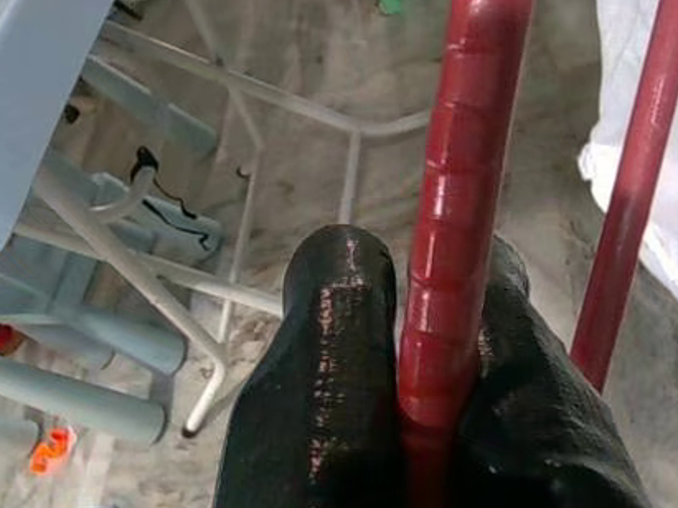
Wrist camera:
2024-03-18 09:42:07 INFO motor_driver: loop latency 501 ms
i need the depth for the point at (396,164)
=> 115.7 centimeters
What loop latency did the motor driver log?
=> 501 ms
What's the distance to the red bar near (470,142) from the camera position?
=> 5.7 centimeters
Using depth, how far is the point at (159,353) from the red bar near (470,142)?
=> 125.0 centimeters
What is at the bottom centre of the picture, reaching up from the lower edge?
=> It is a pair of dark, rounded gripper fingers.
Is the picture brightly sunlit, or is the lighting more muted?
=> More muted
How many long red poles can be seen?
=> Two
